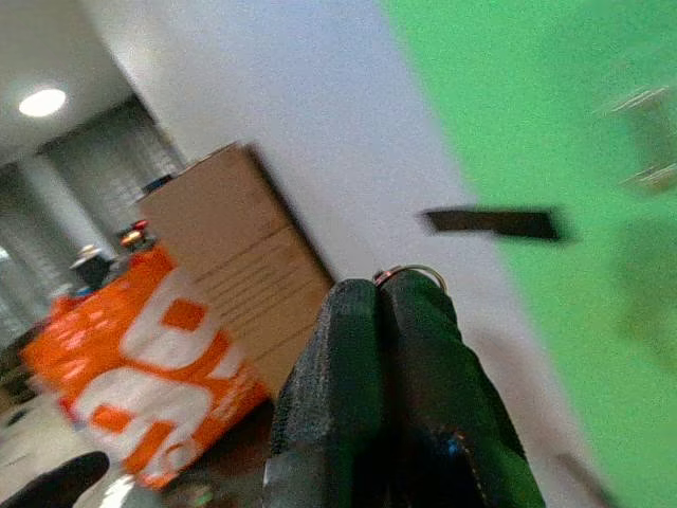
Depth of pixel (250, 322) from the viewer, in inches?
Maybe 24.2 in.

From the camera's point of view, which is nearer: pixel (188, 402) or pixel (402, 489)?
It's pixel (402, 489).

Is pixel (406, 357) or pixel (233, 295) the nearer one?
Going with pixel (406, 357).

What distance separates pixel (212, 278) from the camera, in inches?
Roughly 23.5 in.

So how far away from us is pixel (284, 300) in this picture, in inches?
That's 24.2 in.

